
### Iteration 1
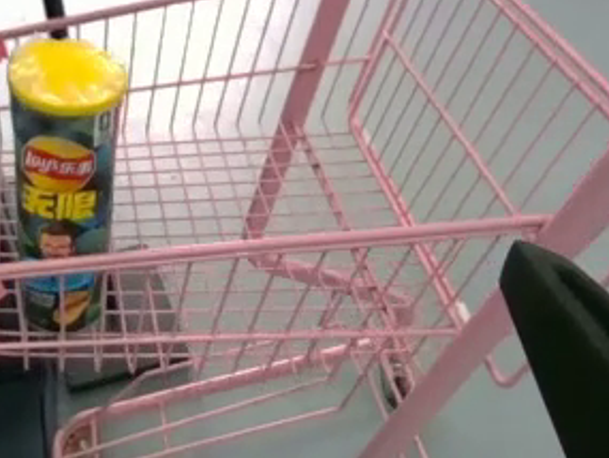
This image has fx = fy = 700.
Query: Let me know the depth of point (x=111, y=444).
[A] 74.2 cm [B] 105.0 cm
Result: [B] 105.0 cm
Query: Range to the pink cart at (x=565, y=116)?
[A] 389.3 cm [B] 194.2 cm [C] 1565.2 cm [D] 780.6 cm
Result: [B] 194.2 cm
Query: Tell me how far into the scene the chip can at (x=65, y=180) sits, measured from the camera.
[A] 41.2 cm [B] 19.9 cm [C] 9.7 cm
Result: [A] 41.2 cm

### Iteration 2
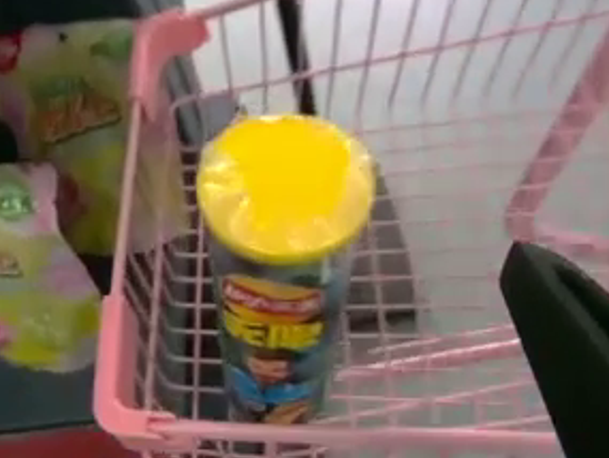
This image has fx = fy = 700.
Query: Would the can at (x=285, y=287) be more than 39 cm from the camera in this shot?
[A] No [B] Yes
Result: [A] No
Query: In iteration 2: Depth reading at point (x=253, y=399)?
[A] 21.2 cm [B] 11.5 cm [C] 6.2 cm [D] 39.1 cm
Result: [D] 39.1 cm
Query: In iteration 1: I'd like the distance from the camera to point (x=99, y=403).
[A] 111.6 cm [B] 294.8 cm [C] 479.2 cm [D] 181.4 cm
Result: [A] 111.6 cm

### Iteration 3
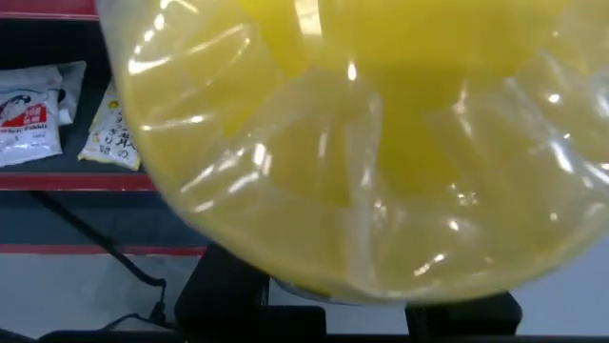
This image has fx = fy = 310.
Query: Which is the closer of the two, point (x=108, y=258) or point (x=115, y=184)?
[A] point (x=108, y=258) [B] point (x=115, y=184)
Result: [B] point (x=115, y=184)
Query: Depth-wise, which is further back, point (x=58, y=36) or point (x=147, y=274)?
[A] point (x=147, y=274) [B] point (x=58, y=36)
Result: [A] point (x=147, y=274)
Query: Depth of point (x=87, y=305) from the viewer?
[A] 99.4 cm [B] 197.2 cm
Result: [A] 99.4 cm
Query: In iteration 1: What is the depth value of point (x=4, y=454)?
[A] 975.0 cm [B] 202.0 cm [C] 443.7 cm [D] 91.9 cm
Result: [D] 91.9 cm

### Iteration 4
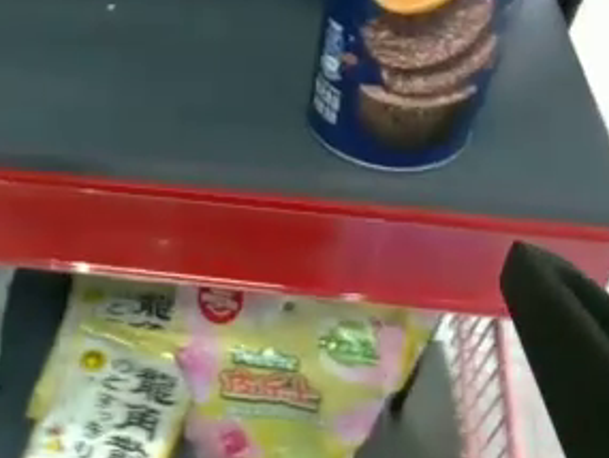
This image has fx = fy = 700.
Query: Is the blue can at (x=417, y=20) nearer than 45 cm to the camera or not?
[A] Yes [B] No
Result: [A] Yes
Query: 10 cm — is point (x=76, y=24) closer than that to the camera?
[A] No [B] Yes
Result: [A] No
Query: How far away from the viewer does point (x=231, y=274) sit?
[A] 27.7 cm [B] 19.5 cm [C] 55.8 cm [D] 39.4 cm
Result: [A] 27.7 cm
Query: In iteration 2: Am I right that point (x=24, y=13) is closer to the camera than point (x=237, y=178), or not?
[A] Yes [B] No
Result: [B] No
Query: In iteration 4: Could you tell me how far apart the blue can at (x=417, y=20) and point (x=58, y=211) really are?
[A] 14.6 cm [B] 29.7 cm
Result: [A] 14.6 cm
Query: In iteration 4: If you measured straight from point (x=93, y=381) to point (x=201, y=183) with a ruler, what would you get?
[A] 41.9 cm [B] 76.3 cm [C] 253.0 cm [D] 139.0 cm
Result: [A] 41.9 cm
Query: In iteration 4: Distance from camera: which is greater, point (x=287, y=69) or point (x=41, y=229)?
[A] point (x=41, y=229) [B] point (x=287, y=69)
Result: [B] point (x=287, y=69)
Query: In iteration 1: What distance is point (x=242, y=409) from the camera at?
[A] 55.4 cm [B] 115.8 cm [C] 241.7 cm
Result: [B] 115.8 cm
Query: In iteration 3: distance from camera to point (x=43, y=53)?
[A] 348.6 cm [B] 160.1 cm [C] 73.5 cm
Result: [C] 73.5 cm
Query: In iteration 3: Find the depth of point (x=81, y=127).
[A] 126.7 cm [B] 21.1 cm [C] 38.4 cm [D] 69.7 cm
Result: [D] 69.7 cm
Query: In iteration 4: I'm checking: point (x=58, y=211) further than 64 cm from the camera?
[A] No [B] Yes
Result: [A] No
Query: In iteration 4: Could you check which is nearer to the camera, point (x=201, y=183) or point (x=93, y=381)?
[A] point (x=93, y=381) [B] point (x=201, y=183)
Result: [B] point (x=201, y=183)
